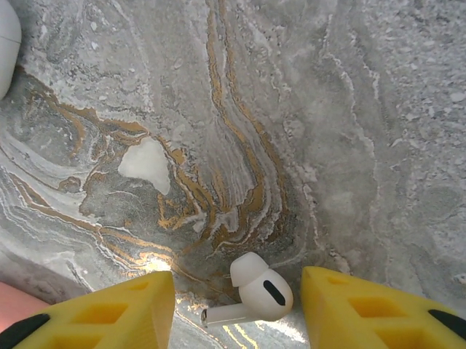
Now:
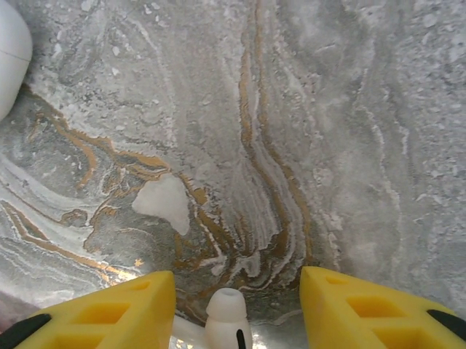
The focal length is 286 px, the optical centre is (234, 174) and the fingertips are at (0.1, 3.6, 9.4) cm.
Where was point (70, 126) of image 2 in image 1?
[60, 100]
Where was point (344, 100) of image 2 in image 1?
[310, 50]
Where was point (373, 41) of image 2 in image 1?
out of view
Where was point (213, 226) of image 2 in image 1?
[192, 184]
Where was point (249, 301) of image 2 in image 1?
[230, 256]
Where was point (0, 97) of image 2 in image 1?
[0, 79]
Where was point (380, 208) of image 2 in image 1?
[354, 156]
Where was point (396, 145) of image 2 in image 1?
[367, 90]
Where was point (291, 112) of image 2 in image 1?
[258, 67]
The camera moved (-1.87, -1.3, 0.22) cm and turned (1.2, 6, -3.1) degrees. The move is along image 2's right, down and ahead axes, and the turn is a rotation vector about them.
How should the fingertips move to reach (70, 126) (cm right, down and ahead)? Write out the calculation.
Match in image 1: (60, 100)
Lens distortion: small
With the camera's turn undone = (60, 100) rotated by (-1.2, -6, 3.1) degrees = (22, 90)
Disparity in x = 22 - 70 = -48 px
Pixels from centre = 22 - 234 = -212 px
Depth = (focal length * move right - pixels from centre * move ahead) / disparity = (286 * (-1.87) - (-212) * 0.22) / (-48) = (-534.82 - (-46.64)) / (-48) = -488.18 / (-48) = 10.2 cm
Right of the camera = (x - centre x) * depth / focal length = (70 - 234) * 10.2 / 286 = -5.8 cm
Down from the camera = (y - centre y) * depth / focal length = (126 - 174) * 10.2 / 286 = -1.7 cm
Offset = (right, down, depth) - fingertips = (-5.8, -1.7, 10.2) - (0.1, 3.6, 9.4) = (-5.9, -5.3, 0.8) cm
Between the fingers? no
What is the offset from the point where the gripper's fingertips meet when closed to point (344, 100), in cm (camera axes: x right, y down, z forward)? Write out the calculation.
Match in image 1: (310, 50)
Lens distortion: small
With the camera's turn undone = (310, 50) rotated by (-1.2, -6, 3.1) degrees = (284, 63)
Disparity in x = 284 - 344 = -60 px
Pixels from centre = 284 - 234 = 50 px
Depth = (focal length * move right - pixels from centre * move ahead) / disparity = (286 * (-1.87) - 50 * 0.22) / (-60) = (-534.82 - 11) / (-60) = -545.82 / (-60) = 9.1 cm
Right of the camera = (x - centre x) * depth / focal length = (344 - 234) * 9.1 / 286 = 3.5 cm
Down from the camera = (y - centre y) * depth / focal length = (100 - 174) * 9.1 / 286 = -2.4 cm
Offset = (right, down, depth) - fingertips = (3.5, -2.4, 9.1) - (0.1, 3.6, 9.4) = (3.4, -6.0, -0.3) cm
Between the fingers? no
